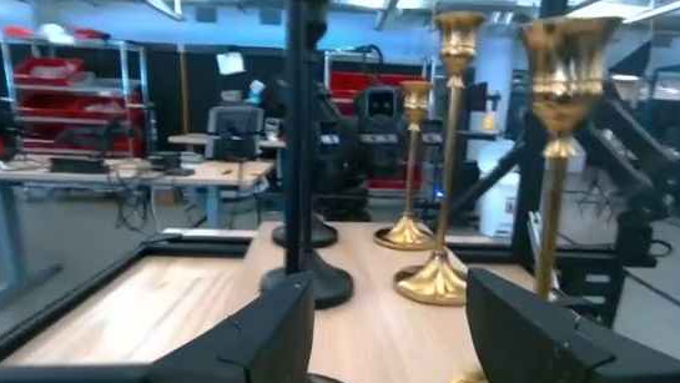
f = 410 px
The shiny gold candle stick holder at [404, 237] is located 31.7cm from the end effector's fingertips.
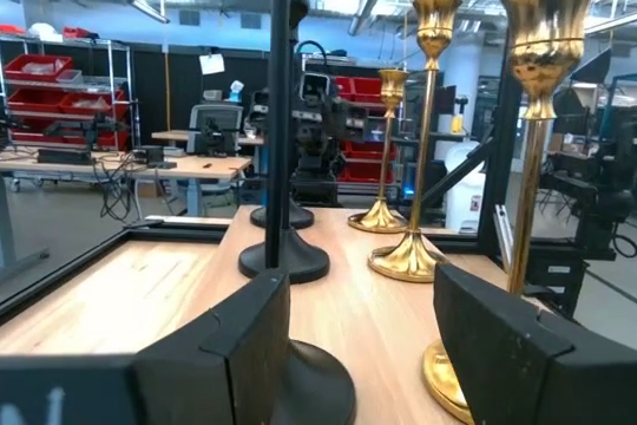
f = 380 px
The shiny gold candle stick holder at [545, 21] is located 10.8cm from the end effector's fingertips.
